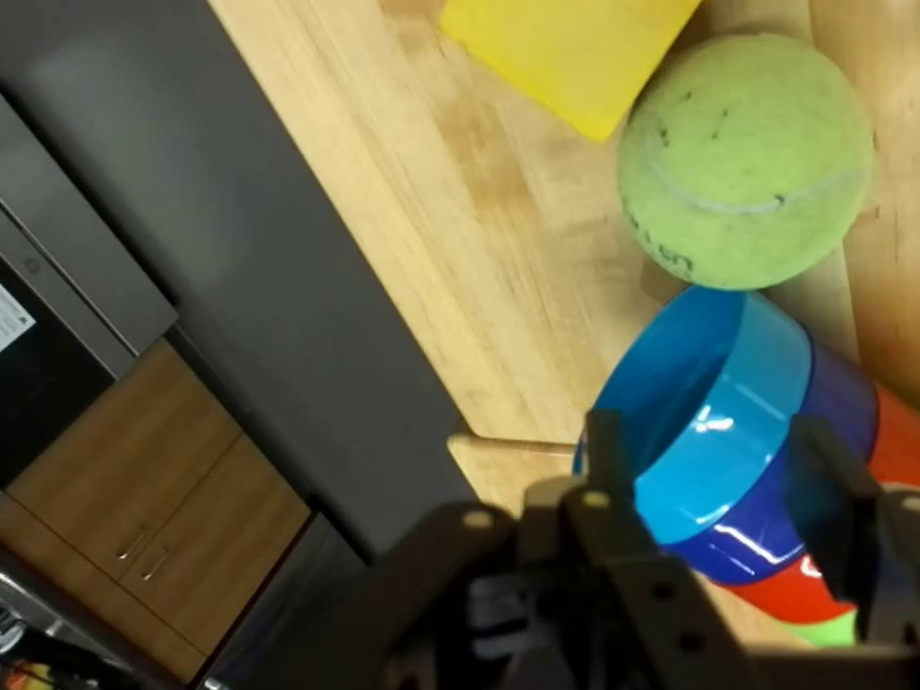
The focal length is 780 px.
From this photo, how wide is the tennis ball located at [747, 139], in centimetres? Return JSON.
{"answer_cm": 6.0}
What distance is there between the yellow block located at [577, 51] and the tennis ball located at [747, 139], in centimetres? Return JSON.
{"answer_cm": 4.5}
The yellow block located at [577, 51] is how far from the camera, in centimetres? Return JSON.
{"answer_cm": 18.1}
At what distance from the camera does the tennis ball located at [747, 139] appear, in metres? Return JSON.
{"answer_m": 0.174}
